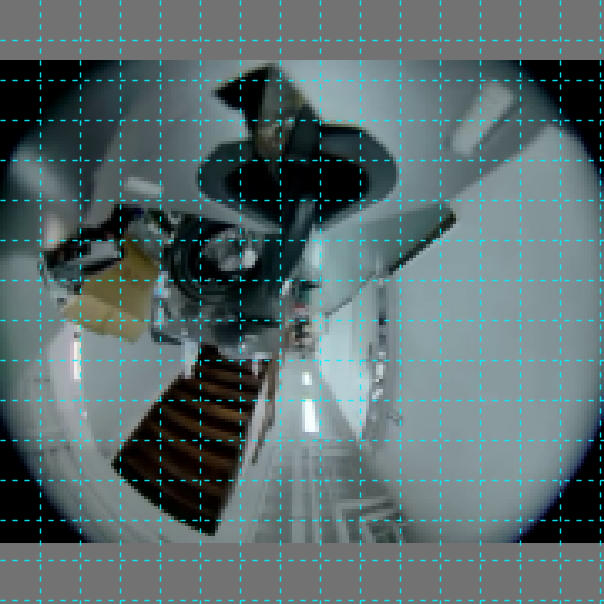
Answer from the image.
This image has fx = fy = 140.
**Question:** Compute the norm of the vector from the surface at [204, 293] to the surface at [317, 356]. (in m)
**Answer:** 3.82 meters

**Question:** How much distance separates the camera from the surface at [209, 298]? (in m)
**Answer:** 0.46 meters

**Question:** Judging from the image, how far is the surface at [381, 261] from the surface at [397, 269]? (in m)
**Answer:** 0.18 meters

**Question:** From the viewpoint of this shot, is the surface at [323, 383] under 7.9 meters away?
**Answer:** yep

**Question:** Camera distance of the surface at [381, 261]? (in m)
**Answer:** 1.29 meters

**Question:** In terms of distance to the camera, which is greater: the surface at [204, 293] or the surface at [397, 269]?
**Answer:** the surface at [397, 269]

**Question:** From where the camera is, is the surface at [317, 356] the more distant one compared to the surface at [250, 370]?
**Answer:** yep

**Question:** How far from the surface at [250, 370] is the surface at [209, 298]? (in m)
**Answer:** 1.93 meters

